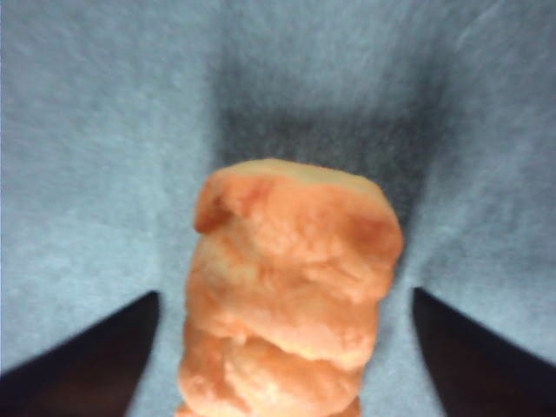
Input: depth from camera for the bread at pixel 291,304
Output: roughly 0.087 meters
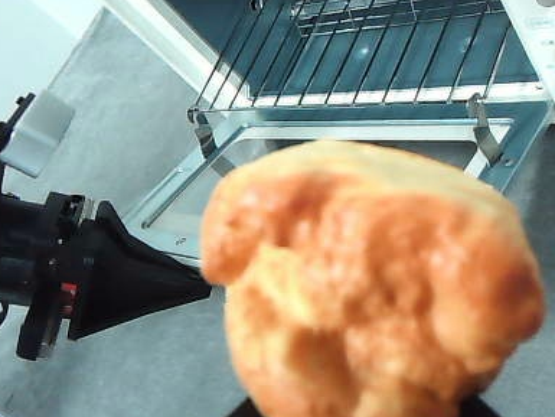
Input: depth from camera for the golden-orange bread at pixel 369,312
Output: roughly 0.081 meters
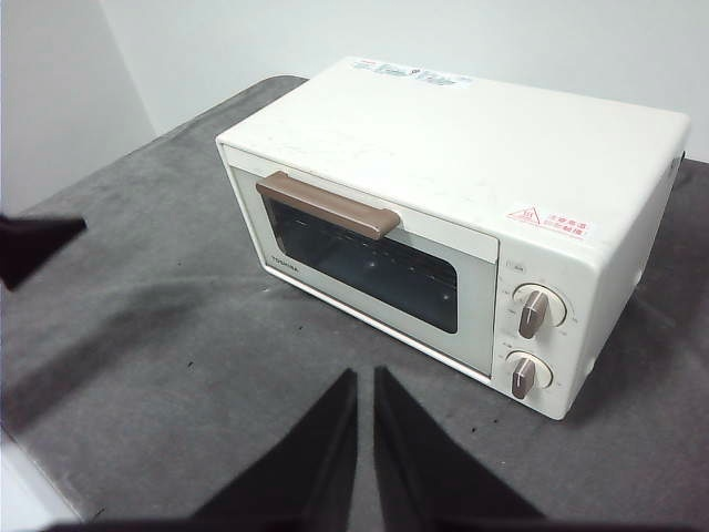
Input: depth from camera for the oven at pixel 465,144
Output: roughly 0.407 meters
